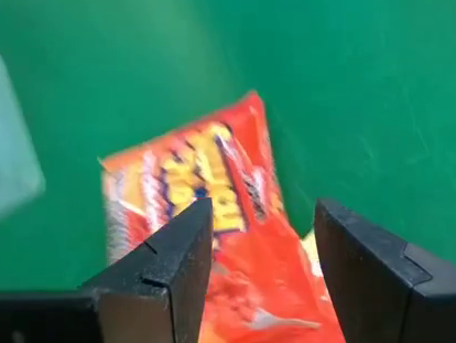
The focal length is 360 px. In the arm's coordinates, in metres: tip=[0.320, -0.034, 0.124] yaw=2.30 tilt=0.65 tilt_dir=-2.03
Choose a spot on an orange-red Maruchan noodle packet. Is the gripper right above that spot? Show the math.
Orange-red Maruchan noodle packet: at (268, 312)
Going straight down, the gripper lands at: (302, 229)
Gap right in the image ≈ -0.016 m
Gap up in the image ≈ -0.039 m
Image right, in the arm's axes = (cos(yaw), sin(yaw)) = (cos(2.30), sin(2.30)) = (-0.666, 0.746)
Image up, in the arm's axes = (-sin(yaw), cos(yaw)) = (-0.746, -0.666)
Move = gap right × image right + gap up × image up = -0.016 × (-0.666, 0.746) + (-0.039) × (-0.746, -0.666) = (0.040, 0.014) m
Target = tip + move = (0.320, -0.034) + (0.040, 0.014) = (0.360, -0.020) m
Distance to move = √(0.040² + 0.014²) = 0.042 m
Lined up (within 0.02 m)? 0.042 ≥ 0.02, so no
